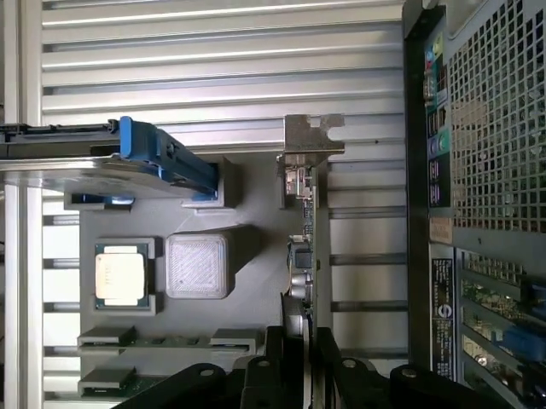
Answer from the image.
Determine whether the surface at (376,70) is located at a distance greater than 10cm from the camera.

Yep

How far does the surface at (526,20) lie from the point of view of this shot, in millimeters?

145

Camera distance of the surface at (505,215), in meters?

0.163

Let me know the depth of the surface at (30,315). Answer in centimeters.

30.6

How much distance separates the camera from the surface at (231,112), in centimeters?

29.5

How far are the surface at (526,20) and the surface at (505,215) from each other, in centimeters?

8.7

